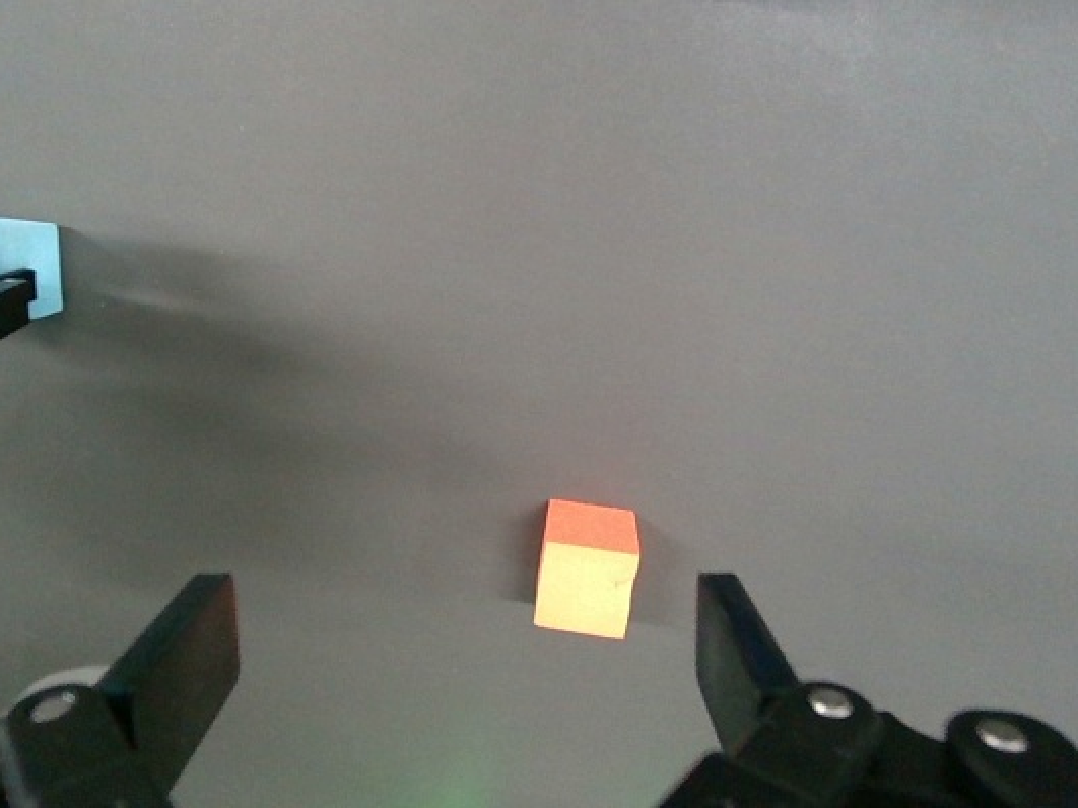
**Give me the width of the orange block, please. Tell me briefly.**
Roughly 60 mm.

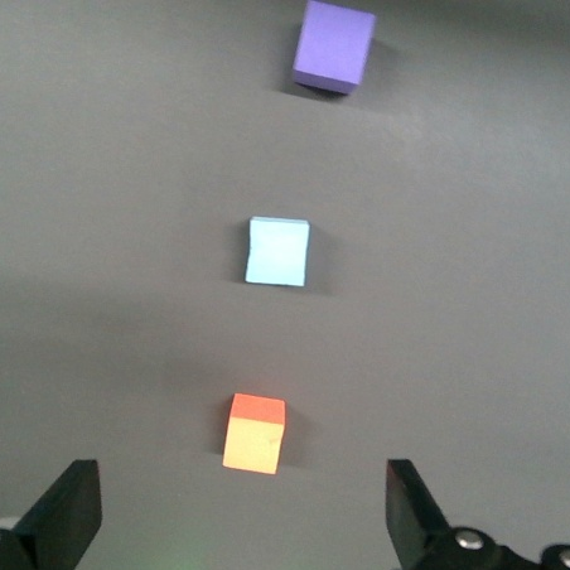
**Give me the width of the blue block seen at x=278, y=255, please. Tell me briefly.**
Roughly 55 mm.

